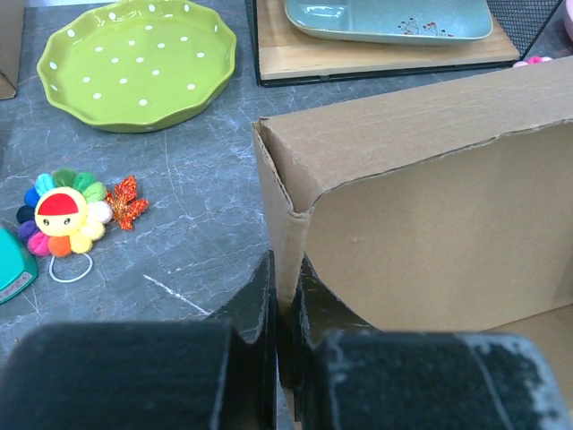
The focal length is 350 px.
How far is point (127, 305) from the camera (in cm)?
25.3
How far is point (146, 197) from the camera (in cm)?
29.7
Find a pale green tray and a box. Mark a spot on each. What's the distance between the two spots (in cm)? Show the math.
Pale green tray: at (138, 66), depth ≈ 36.3 cm
Box: at (424, 197), depth ≈ 16.8 cm
Offset in the image plane ≈ 26.7 cm
Depth offset = 36.3 − 16.8 = 19.5 cm
Straight-line distance = √(offset in the image plane² + depth offset²) = √(26.7² + 19.5²) = 33.1 cm
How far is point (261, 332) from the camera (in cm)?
7.2
